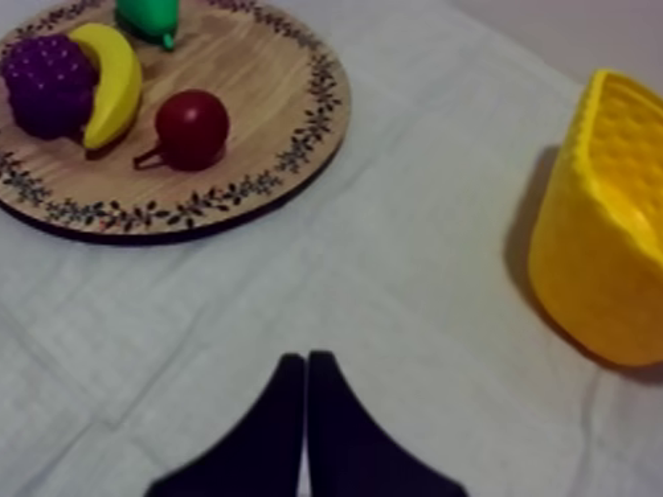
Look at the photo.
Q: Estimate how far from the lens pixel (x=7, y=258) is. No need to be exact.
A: 0.25 m
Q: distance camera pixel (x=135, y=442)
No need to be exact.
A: 0.22 m
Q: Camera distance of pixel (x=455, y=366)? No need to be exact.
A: 0.29 m
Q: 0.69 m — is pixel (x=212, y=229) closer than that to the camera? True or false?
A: true
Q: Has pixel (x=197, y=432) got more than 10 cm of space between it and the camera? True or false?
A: true
